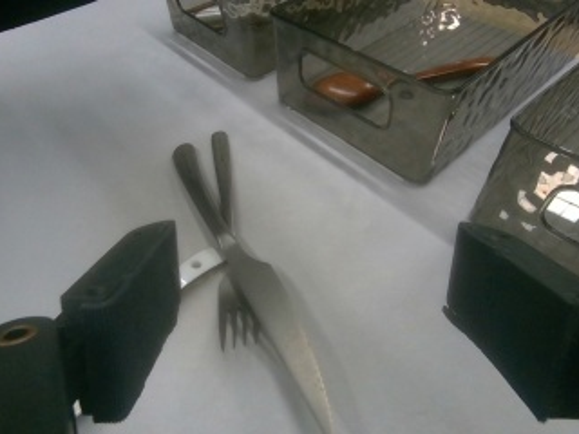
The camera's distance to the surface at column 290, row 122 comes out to 32 centimeters.
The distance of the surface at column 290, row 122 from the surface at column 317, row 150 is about 4 centimeters.
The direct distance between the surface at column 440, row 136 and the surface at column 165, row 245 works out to 20 centimeters.
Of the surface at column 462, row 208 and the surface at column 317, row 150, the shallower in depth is the surface at column 462, row 208.
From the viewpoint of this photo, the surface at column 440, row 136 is 24 centimeters away.
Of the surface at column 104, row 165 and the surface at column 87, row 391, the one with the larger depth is the surface at column 104, row 165.
